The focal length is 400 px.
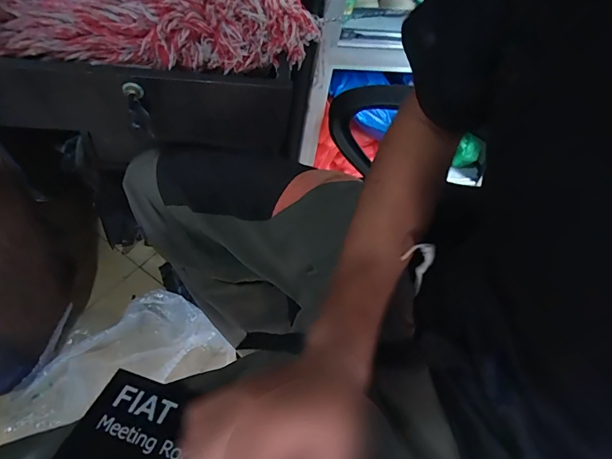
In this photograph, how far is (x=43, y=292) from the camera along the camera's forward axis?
0.759 metres

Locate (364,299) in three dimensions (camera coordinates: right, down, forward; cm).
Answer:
(4.5, 5.5, 32.6)

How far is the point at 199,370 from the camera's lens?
0.845 metres

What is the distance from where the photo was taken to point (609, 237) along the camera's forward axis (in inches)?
11.96

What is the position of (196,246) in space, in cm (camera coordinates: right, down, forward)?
(-13.8, 2.2, 49.7)

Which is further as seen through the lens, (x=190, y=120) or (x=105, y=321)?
(x=105, y=321)

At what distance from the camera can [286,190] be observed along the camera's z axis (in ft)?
1.483

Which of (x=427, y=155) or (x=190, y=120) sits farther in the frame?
(x=190, y=120)

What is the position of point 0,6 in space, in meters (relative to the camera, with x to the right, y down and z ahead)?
(-0.307, -0.225, 0.371)

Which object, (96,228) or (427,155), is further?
(96,228)

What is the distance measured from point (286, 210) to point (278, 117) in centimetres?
19.7

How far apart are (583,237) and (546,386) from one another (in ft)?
0.375

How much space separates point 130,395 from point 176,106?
30.8 cm

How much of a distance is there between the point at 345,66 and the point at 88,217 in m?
0.706

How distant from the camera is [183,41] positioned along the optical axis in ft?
1.289

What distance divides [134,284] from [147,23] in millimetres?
699

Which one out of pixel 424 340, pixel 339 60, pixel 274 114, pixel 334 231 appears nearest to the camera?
pixel 424 340

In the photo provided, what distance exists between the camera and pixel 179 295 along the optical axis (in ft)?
2.804

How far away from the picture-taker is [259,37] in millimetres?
415

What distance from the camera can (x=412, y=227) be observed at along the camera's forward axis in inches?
14.01

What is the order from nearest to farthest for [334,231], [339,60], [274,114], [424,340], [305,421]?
[305,421] < [424,340] < [334,231] < [274,114] < [339,60]

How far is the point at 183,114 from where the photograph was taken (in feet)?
1.535

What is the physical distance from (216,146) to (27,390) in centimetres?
62.2
